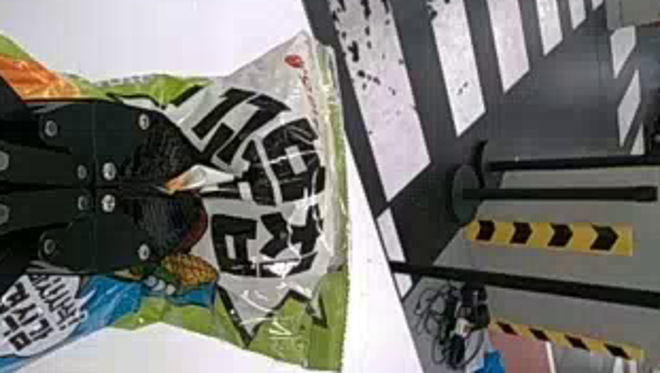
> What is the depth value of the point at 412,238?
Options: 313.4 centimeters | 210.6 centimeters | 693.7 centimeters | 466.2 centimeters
210.6 centimeters
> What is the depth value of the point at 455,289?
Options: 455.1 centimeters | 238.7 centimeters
238.7 centimeters
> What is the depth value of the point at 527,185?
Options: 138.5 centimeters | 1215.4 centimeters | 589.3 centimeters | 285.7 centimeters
285.7 centimeters
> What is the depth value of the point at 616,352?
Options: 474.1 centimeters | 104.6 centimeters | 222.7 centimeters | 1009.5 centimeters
222.7 centimeters
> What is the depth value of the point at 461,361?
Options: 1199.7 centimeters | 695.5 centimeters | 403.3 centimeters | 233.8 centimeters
233.8 centimeters
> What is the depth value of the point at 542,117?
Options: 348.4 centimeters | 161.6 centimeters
348.4 centimeters
